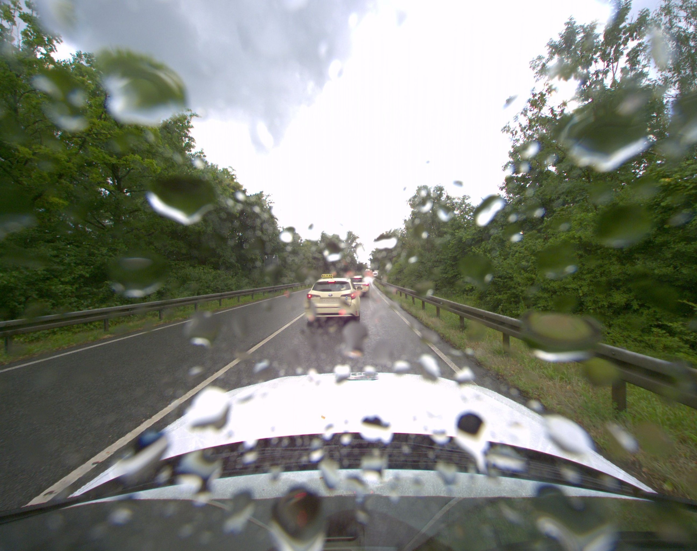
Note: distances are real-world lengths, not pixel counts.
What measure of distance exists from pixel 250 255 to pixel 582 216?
21.5m

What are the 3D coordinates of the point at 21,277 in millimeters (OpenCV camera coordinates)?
(-9229, 102, 7243)

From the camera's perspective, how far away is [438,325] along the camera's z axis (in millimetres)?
7217

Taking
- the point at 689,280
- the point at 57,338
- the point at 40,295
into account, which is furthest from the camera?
the point at 40,295

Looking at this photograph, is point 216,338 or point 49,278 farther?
point 49,278

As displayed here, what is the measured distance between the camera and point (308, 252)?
55.2 m

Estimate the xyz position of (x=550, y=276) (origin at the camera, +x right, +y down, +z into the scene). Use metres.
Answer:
(6.18, 0.09, 8.19)

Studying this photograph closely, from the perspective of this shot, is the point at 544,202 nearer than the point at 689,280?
No

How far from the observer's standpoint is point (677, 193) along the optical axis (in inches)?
193

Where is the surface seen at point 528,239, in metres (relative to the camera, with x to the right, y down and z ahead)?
(6.67, -1.29, 9.91)

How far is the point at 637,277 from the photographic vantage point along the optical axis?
646 centimetres

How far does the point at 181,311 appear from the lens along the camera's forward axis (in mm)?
12578

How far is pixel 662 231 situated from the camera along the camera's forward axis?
18.3 ft

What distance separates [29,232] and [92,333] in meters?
3.67

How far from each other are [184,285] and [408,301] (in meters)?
12.7

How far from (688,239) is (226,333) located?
10727 mm

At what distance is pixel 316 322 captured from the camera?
8348 millimetres

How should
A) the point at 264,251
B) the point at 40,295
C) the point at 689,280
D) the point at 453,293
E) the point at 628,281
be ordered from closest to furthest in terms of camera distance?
the point at 689,280 < the point at 628,281 < the point at 40,295 < the point at 453,293 < the point at 264,251

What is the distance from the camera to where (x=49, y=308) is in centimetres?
752

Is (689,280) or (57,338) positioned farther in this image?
(57,338)

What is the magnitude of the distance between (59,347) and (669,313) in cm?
1380

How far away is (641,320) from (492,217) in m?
9.01

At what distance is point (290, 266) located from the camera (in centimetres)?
3946
